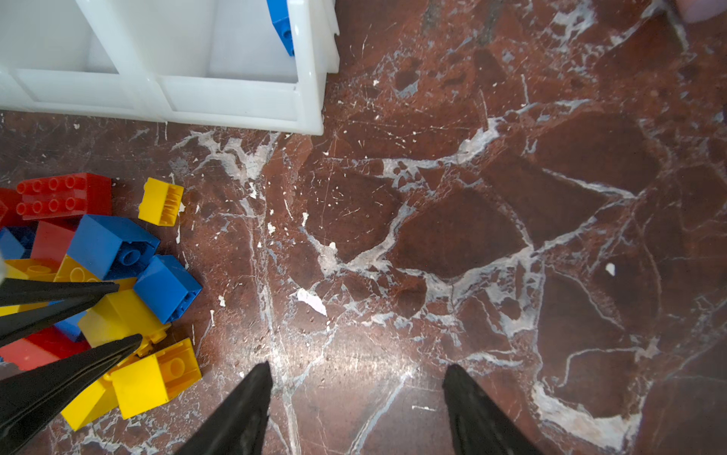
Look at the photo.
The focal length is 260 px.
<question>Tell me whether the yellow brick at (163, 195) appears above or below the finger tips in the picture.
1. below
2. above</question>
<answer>2</answer>
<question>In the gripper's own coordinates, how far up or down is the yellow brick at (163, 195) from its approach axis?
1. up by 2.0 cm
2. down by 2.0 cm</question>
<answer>1</answer>
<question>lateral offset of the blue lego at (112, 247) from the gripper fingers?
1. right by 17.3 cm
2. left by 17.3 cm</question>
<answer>2</answer>
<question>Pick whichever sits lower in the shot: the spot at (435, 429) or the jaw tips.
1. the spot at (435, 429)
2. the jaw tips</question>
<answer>1</answer>
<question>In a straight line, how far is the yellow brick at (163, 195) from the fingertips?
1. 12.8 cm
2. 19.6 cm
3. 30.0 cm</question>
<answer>2</answer>
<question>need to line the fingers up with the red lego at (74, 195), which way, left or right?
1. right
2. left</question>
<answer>2</answer>
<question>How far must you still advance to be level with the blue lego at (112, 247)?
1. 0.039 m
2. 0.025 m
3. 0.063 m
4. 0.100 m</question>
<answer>4</answer>
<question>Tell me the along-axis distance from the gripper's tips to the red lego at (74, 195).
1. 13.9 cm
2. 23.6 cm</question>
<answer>1</answer>
